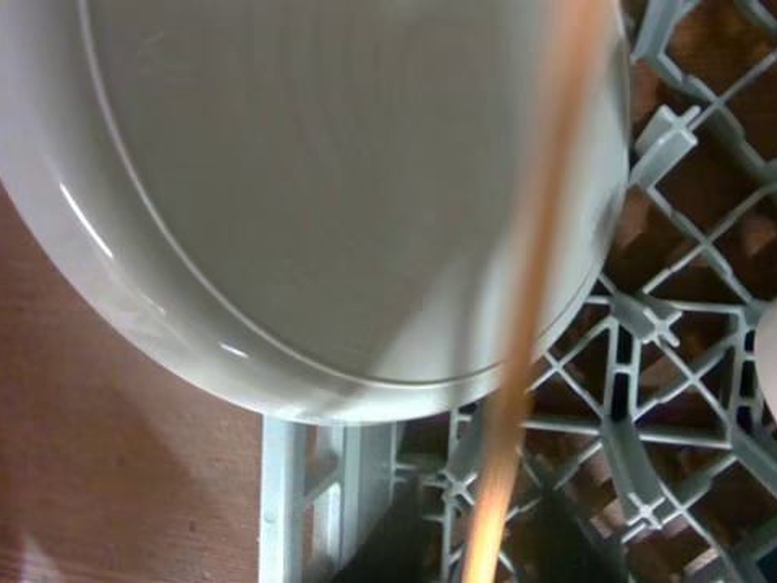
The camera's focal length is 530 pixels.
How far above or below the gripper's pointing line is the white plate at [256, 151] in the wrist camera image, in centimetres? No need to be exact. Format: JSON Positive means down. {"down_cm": -5}
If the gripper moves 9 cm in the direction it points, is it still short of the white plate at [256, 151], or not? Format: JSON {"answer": false}
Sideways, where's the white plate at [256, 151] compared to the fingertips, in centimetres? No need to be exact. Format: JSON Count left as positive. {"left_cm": 4}
